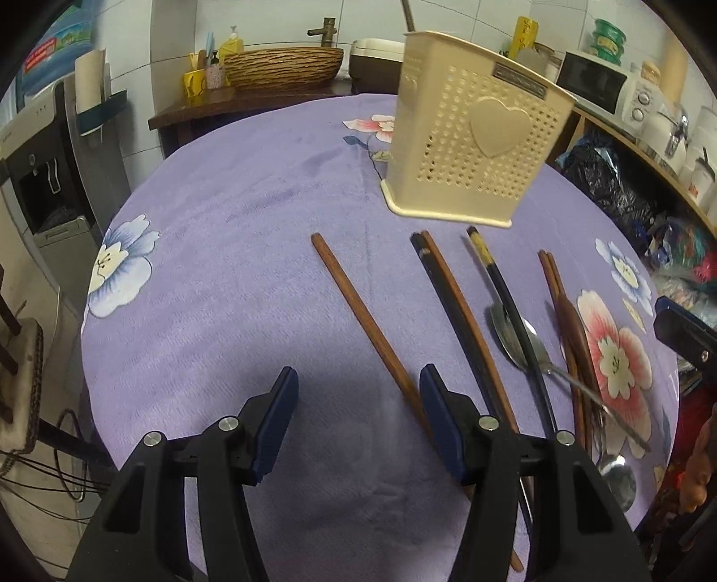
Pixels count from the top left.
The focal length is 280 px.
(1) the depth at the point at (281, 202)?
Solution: Around 8.3 inches.
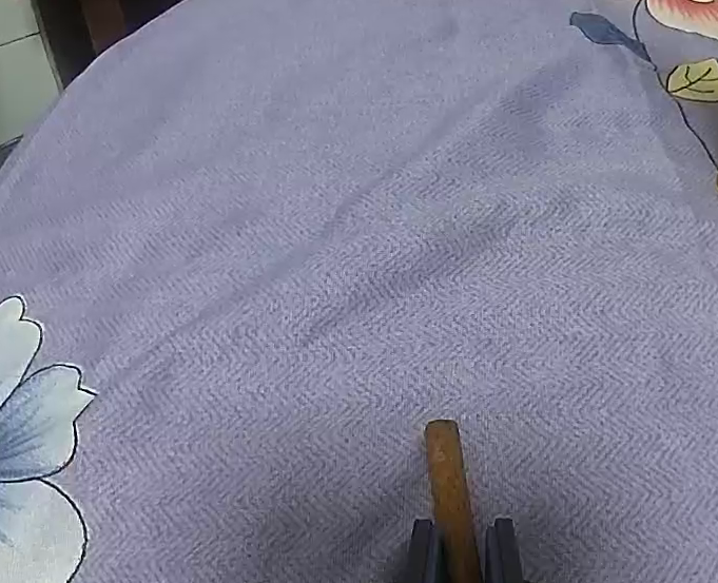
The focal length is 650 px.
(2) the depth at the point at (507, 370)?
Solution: Around 5.9 inches.
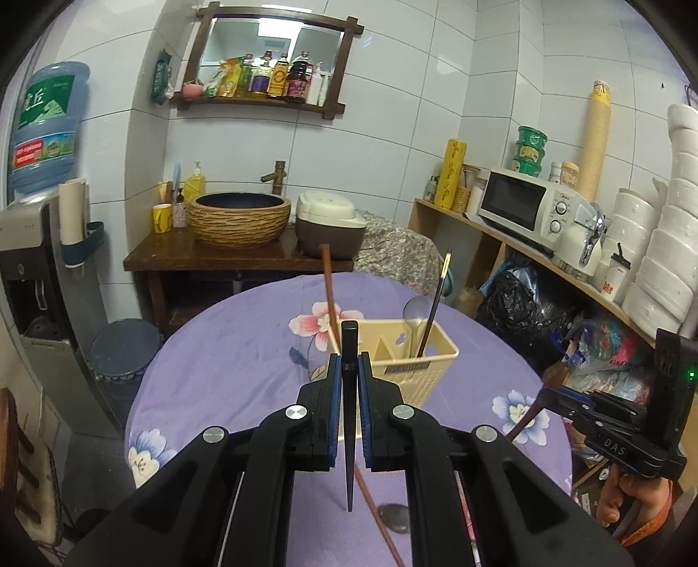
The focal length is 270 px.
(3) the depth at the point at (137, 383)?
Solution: Around 22.3 inches.
